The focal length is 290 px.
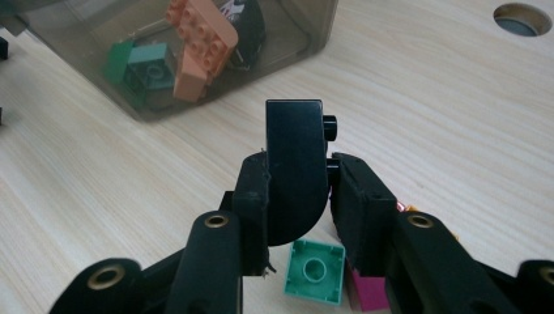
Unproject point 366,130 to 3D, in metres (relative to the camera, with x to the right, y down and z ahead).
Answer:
(0.072, -0.021, 0.227)

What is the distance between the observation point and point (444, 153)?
0.701 ft

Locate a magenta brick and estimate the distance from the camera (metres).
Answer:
(366,291), 0.146 metres

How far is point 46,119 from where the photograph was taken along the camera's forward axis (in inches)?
10.02

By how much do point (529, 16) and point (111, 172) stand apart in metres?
0.42

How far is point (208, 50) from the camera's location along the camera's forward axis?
201 mm

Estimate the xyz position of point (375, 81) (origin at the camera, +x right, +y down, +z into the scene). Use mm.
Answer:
(87, -66, 249)

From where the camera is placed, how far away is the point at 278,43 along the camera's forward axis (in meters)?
0.23

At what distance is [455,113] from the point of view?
23.0 centimetres

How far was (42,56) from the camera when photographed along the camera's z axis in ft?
0.96

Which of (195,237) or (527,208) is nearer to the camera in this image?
(195,237)

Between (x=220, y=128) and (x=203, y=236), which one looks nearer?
(x=203, y=236)

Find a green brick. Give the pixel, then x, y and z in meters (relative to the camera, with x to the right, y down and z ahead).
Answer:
[146, 64], at (-0.087, -0.062, 0.189)

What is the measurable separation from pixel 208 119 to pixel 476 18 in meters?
0.28

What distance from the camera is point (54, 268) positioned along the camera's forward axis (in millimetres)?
193

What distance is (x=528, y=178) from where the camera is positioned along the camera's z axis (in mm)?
201

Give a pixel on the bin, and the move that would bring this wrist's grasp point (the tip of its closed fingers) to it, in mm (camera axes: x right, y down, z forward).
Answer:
[288, 39], offset (1, -102, 119)

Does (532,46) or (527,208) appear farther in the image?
(532,46)

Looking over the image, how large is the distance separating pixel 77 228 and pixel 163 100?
0.372ft

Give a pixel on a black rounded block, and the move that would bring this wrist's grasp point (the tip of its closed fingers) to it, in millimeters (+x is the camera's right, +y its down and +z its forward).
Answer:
(295, 162), offset (-3, -5, -20)

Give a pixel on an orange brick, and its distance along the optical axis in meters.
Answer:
[199,45], 0.194 meters

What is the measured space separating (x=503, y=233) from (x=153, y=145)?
26.2 cm
